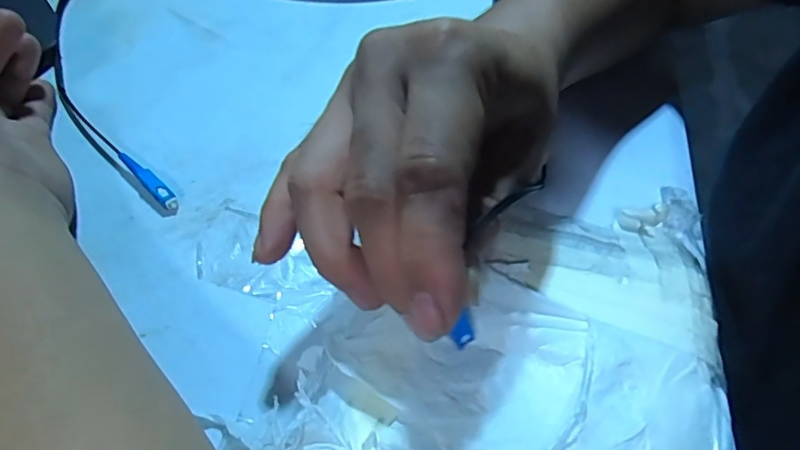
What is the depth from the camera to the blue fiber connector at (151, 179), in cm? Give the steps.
Edge pixels: (119, 152), (174, 213)
Actual size parallel to the image plane ≈ 4.5 cm
Size in pixels = √((174 − 119)² + (213 − 152)²) = 82 px
Focal length ≈ 520 px
Distance = focal length × actual size ÷ size in pixels = 520 × 4.5 ÷ 82 = 28.5 cm
